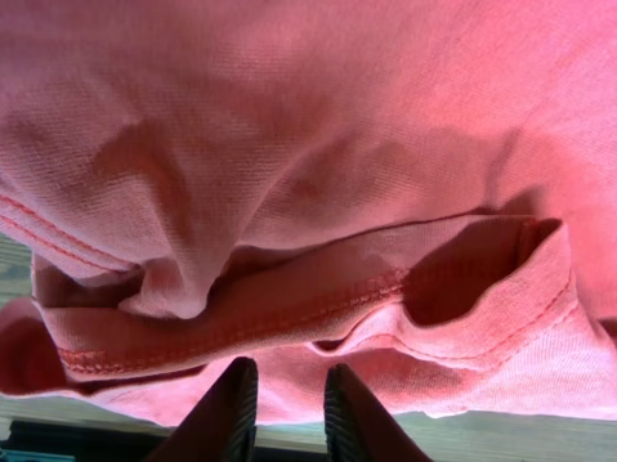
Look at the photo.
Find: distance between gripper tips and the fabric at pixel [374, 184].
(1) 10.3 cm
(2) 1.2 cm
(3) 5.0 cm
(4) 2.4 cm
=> (3)
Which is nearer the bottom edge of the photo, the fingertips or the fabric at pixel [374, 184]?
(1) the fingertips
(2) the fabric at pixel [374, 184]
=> (1)
